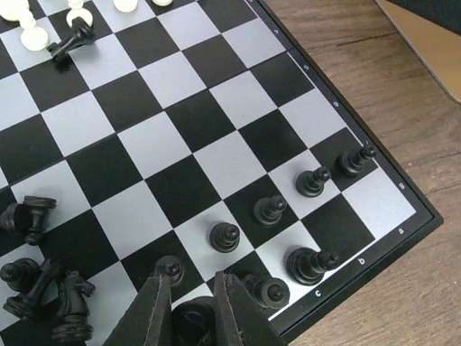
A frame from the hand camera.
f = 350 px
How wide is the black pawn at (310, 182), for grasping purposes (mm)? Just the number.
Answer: 14
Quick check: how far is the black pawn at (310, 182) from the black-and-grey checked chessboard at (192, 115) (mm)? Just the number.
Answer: 78
